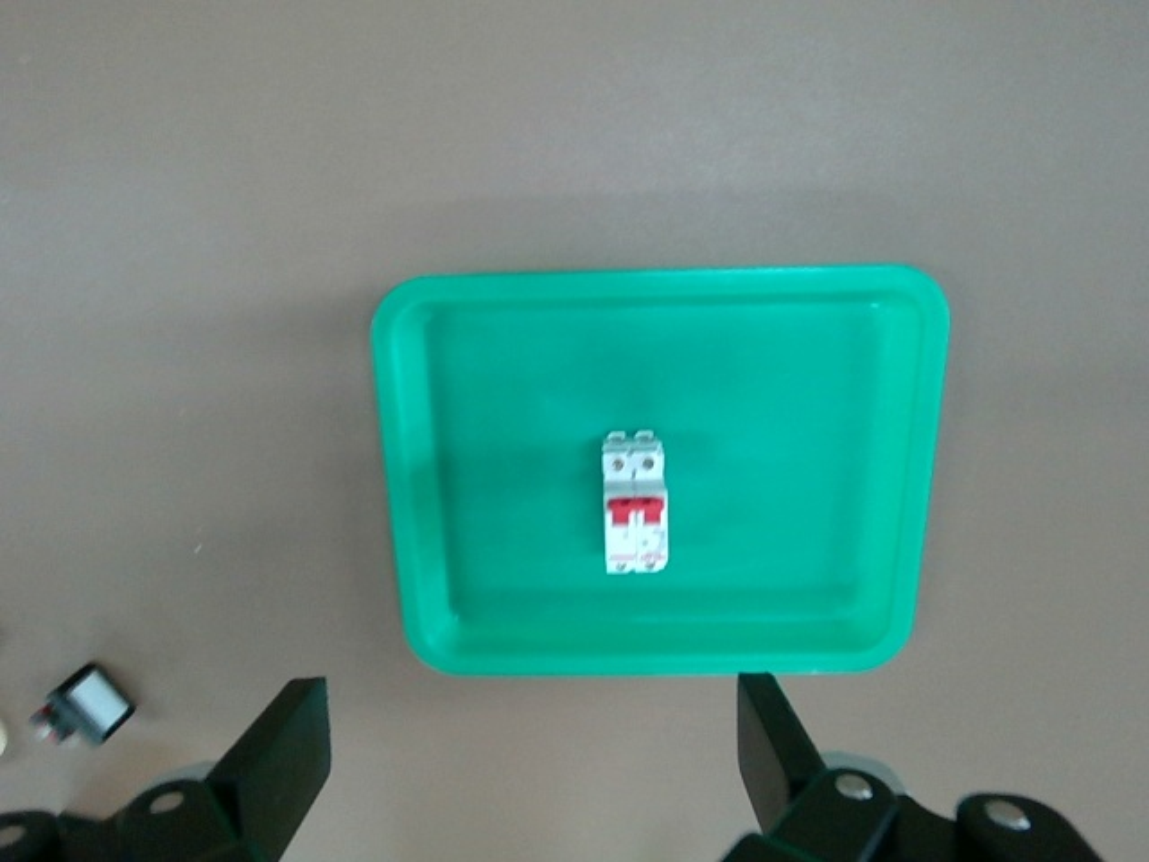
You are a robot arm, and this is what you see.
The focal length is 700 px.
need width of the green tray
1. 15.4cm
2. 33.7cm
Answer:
2.
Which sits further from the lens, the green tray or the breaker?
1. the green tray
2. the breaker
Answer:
1.
